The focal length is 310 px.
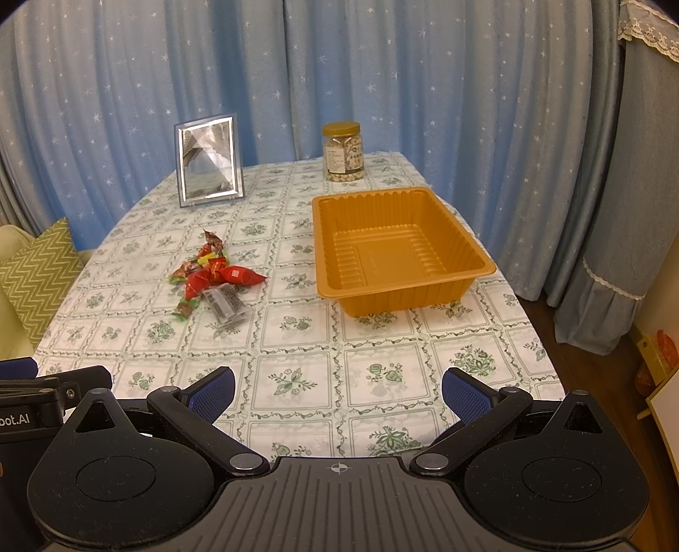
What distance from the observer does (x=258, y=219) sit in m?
0.63

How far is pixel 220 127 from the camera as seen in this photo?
637mm

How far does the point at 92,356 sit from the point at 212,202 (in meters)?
0.47

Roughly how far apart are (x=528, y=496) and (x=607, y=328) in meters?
1.52

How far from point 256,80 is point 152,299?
0.70m

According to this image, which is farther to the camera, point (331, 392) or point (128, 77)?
point (128, 77)

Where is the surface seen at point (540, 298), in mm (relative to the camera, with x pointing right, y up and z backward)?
(1052, -24, -1421)

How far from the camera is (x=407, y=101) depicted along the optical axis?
87.2 cm

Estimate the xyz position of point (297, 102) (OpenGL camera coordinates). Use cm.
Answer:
(-12.3, 57.7, -83.1)

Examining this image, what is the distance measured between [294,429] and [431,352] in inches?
6.73

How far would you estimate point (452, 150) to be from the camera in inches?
39.44

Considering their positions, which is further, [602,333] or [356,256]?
[602,333]

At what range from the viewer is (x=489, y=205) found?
1.06 m

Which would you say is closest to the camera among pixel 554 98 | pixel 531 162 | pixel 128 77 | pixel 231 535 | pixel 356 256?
pixel 231 535

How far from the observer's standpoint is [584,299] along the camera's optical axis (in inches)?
41.29

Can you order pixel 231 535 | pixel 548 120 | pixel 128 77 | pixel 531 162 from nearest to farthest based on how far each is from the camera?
pixel 231 535, pixel 128 77, pixel 548 120, pixel 531 162

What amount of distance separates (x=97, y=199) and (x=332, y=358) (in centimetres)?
126.0

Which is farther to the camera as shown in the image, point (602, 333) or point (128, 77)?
point (602, 333)

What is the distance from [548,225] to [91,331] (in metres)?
1.54

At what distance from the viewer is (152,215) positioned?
2.339 feet

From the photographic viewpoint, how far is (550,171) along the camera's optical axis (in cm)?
101.3

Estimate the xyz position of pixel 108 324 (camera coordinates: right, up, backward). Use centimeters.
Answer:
(-37.2, -5.0, -41.7)

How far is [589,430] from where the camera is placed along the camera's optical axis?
6.0cm
